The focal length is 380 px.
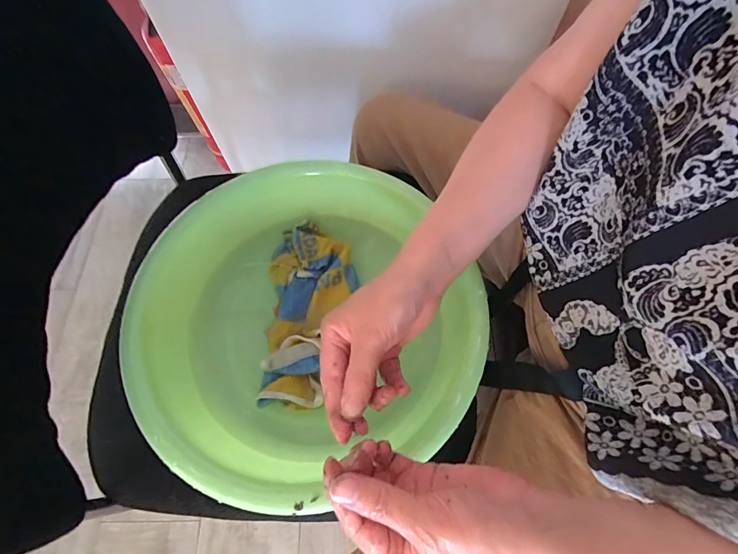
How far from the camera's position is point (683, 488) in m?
0.231

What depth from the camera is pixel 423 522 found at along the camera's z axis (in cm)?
20.4

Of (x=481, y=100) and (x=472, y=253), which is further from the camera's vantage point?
(x=481, y=100)

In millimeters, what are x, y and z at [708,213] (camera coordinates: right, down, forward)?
(180, -33, 203)

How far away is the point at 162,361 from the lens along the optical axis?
0.373 m

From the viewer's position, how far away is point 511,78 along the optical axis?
60.0 cm

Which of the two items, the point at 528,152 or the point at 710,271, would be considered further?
the point at 528,152

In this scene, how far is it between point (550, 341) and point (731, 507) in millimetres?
178

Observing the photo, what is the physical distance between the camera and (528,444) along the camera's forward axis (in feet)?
1.262

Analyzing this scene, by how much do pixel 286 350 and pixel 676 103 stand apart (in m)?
0.371

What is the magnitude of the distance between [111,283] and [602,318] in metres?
1.166

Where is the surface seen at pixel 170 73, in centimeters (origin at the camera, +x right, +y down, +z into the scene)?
(-41.6, -42.6, 79.8)

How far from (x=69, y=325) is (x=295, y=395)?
866 mm

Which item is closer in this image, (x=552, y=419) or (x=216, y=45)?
(x=552, y=419)

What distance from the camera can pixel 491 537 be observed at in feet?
0.661

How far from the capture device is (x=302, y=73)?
0.726 metres

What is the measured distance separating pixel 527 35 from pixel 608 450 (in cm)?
53.8

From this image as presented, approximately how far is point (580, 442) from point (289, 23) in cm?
67.3

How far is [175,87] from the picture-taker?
844 millimetres

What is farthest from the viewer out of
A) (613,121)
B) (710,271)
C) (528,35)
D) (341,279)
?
(528,35)

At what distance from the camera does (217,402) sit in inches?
15.50

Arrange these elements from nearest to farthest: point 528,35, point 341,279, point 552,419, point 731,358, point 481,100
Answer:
point 731,358 < point 552,419 < point 341,279 < point 528,35 < point 481,100

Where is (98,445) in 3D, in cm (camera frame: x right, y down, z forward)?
(-30.6, 19.1, 43.2)
